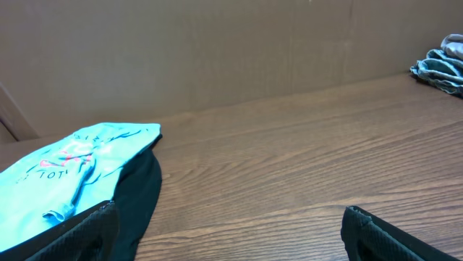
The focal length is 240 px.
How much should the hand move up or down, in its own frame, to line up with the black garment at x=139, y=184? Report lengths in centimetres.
Down 16.8 centimetres.
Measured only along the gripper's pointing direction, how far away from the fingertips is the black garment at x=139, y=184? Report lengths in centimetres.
22.7 centimetres.
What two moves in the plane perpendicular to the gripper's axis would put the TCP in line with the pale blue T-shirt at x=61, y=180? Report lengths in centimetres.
Left 28.2 centimetres / down 16.9 centimetres.
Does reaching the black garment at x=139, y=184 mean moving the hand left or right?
Left.
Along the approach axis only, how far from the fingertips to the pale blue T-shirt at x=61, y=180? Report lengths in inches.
9.4 inches.
